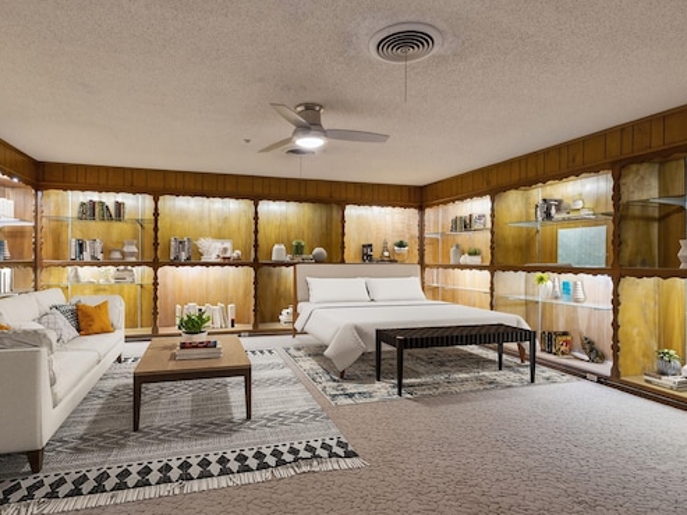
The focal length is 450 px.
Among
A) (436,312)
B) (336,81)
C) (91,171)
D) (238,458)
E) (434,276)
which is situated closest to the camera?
(238,458)

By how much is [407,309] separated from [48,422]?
3999 mm

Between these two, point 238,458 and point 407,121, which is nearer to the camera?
point 238,458

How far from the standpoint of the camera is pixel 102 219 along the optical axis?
638 centimetres

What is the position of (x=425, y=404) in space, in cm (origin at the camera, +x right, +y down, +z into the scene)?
(69, 125, 381)

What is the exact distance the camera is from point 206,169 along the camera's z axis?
6601mm

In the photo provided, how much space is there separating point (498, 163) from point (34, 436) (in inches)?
234

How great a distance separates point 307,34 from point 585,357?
4.76 metres

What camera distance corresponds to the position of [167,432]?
10.0ft

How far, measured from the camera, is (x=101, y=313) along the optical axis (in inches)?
176

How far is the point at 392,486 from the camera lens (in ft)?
7.94

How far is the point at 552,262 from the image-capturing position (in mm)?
5952

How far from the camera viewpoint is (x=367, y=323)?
4.57 meters

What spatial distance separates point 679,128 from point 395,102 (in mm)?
2489

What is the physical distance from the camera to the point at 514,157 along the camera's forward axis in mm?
5994

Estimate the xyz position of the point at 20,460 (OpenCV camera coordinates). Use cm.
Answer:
(-197, 123, 257)

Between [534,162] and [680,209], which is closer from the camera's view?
[680,209]

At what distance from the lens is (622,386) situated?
4480mm

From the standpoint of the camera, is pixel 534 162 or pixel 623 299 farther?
pixel 534 162

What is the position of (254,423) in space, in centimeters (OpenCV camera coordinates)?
(-66, 123, 323)

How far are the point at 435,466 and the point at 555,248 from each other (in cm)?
414

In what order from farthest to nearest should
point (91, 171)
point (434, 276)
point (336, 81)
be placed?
point (434, 276) > point (91, 171) > point (336, 81)

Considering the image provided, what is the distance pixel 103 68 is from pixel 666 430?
4.86 meters
